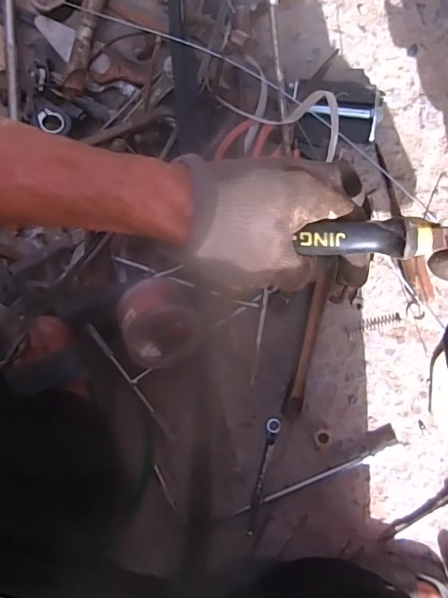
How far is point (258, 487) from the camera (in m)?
0.569
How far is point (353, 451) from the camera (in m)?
0.569
